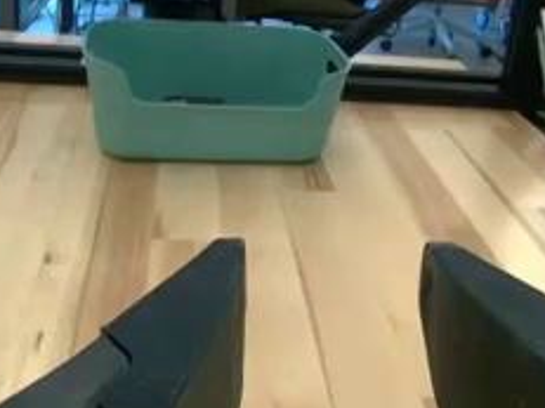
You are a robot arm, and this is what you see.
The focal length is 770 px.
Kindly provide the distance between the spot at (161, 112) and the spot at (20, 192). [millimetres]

116

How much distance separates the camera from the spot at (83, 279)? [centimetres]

43.0

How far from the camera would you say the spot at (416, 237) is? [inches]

20.2

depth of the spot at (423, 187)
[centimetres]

58.6

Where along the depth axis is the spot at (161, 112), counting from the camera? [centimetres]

56.1

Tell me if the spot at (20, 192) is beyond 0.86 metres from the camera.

no

